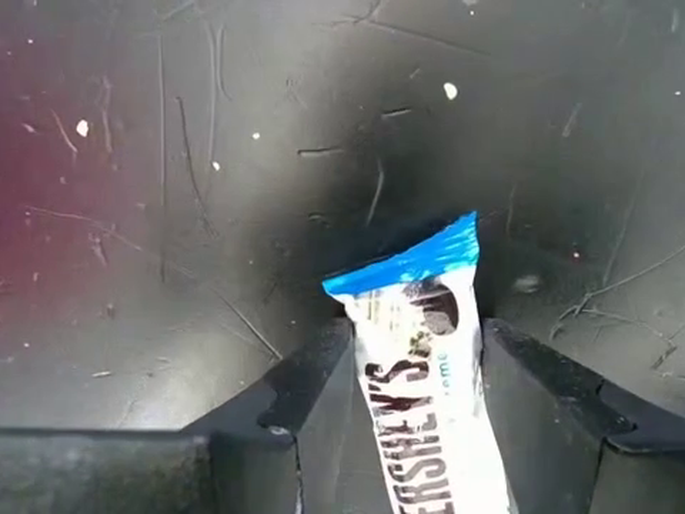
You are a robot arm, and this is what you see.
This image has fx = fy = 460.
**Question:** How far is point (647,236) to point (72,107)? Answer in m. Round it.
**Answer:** approx. 0.13 metres

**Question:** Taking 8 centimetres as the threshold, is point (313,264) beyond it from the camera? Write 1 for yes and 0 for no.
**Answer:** 1

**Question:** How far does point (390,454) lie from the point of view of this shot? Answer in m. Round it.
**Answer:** approx. 0.11 metres

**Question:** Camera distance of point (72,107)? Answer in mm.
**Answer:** approx. 97 millimetres

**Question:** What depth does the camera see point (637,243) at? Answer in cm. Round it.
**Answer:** approx. 10 centimetres

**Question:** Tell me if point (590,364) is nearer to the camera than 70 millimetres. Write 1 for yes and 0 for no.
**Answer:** 0

